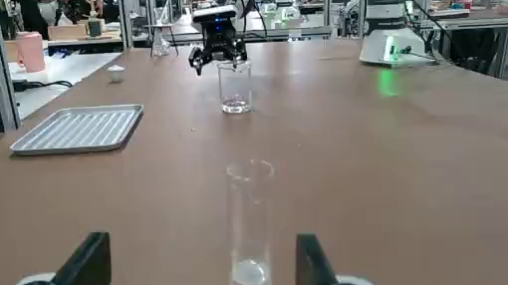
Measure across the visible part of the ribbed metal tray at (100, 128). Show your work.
Physical span ≈ 20.5 cm
Edges: (26, 133), (135, 126)
Span in pixels = √((135 - 26)² + (133 - 126)²) = 109 px
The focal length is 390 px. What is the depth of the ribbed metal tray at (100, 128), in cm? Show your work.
Depth = focal length × physical span / span in pixels = 390 × 20.5 / 109 = 73.3 cm
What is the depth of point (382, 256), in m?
0.365
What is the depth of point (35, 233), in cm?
43.1
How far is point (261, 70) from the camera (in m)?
1.250
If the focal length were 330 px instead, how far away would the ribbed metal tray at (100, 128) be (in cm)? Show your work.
Depth = focal length × physical span / span in pixels = 330 × 20.5 / 109 = 62.1 cm
